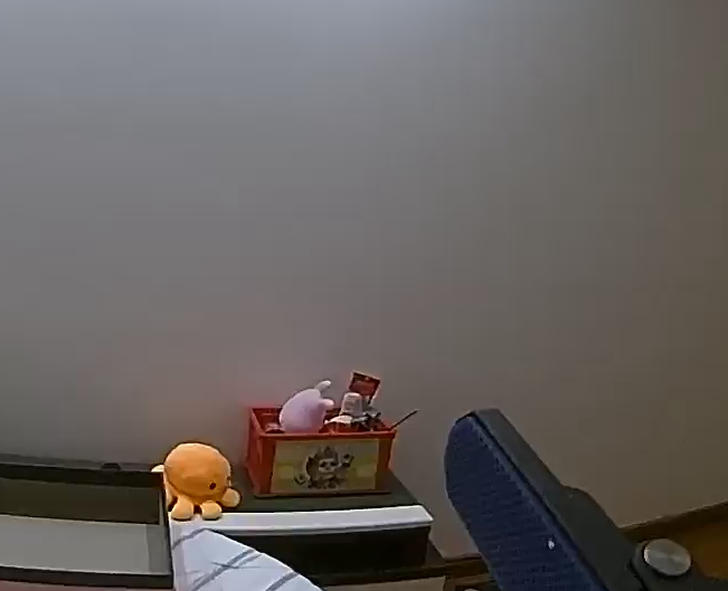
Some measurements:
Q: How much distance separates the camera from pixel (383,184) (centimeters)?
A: 178.3 centimeters from the camera.
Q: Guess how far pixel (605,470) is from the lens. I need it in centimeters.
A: Depth: 215.1 centimeters.
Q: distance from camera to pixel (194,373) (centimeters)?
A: Somewhere near 168.6 centimeters.
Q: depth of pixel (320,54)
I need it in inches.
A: 66.5 inches.
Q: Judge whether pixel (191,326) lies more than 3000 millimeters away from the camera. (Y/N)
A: N
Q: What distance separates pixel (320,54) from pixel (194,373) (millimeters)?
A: Around 872 millimeters.
